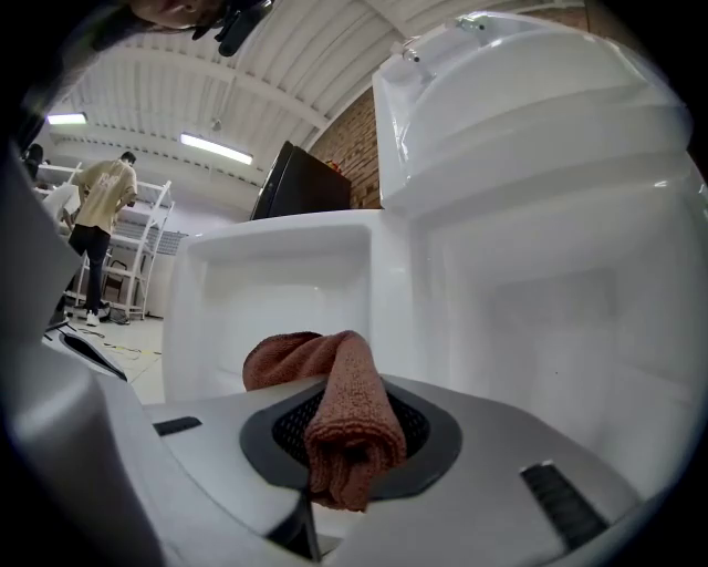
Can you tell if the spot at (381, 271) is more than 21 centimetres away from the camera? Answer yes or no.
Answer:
No.
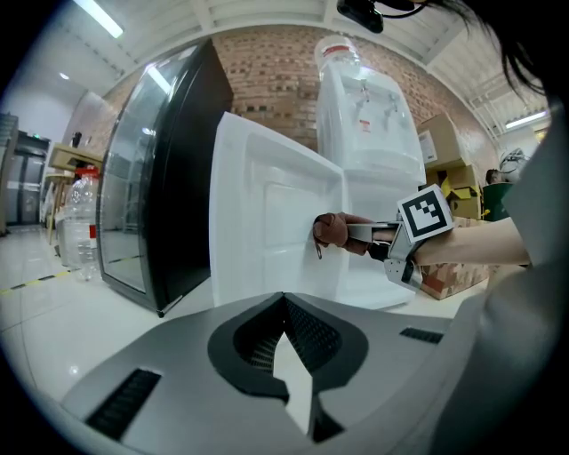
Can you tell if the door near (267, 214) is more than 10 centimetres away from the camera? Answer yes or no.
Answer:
Yes.
